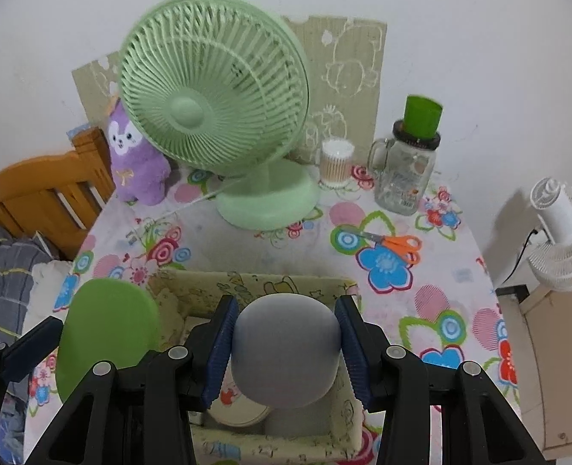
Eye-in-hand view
Q1. Estimate, in the real 3D scene, the distance from the flowered cloth at pixel (x=438, y=298) to the orange-handled scissors at pixel (x=395, y=242). Round it.
A1. about 0.11 m

Q2. How much distance separates the camera from the orange-handled scissors at pixel (x=395, y=242)? Round it.
A2. about 0.37 m

Q3. So is the spot at (x=260, y=63) further from the camera than 0.081 m, would you say? Return a boolean.
A3. true

Q4. Give me the depth of the spot at (x=427, y=333). Round it.
A4. about 0.27 m

